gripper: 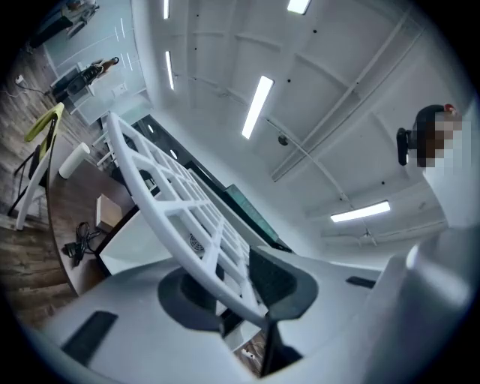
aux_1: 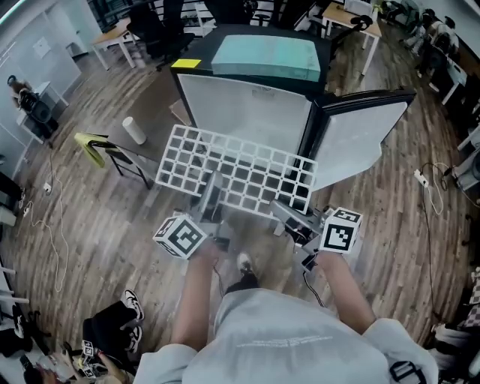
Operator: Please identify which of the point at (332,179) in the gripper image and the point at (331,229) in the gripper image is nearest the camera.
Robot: The point at (332,179) in the gripper image
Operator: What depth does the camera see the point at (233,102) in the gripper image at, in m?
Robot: Roughly 2.26 m
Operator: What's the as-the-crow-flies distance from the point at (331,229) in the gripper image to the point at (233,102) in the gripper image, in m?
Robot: Roughly 4.24 m
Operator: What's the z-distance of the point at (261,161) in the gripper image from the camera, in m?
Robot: Roughly 3.05 m
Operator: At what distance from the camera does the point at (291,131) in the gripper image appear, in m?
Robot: Roughly 2.02 m
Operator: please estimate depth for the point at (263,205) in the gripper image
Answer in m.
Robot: Roughly 2.78 m
